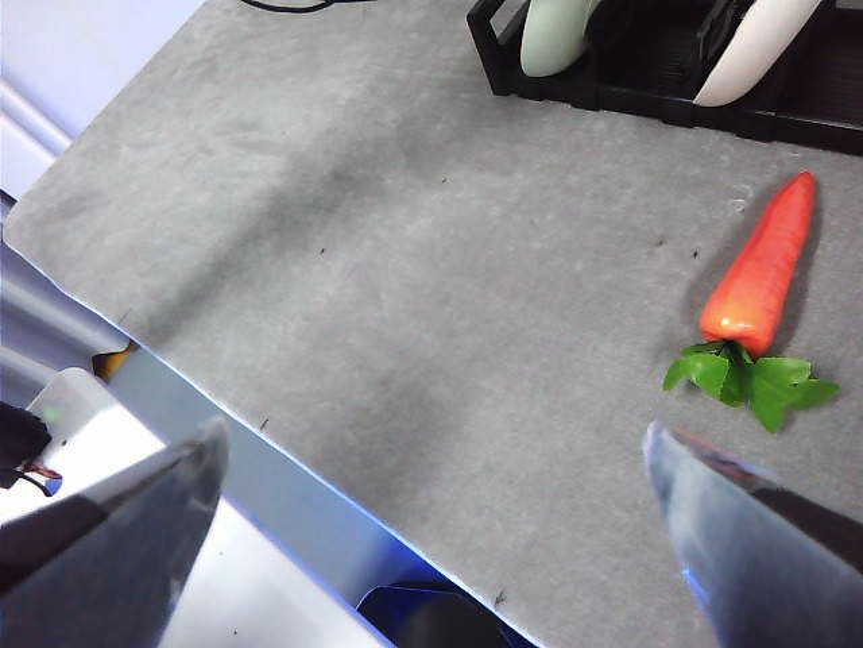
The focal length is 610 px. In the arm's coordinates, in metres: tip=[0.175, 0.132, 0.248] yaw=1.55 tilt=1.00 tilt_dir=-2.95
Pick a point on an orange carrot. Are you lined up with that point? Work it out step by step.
Orange carrot: at (742, 313)
Spot straight below the gripper: (579, 613)
Error right in the image ≈ 0.110 m
Error up in the image ≈ 0.138 m
Image right, in the arm's axes = (cos(yaw), sin(yaw)) = (cos(1.55), sin(1.55)) = (0.021, 1.000)
Image up, in the arm's axes = (-sin(yaw), cos(yaw)) = (-1.000, 0.021)
Move = error right · image right + error up · image up = 0.110 · (0.021, 1.000) + 0.138 · (-1.000, 0.021) = (-0.136, 0.113) m
Target = tip + move = (0.175, 0.132) + (-0.136, 0.113) = (0.039, 0.245) m
Distance to move = √((-0.136)² + 0.113²) = 0.177 m
Lined up (within 0.02 m)? 0.177 ≥ 0.02, so no
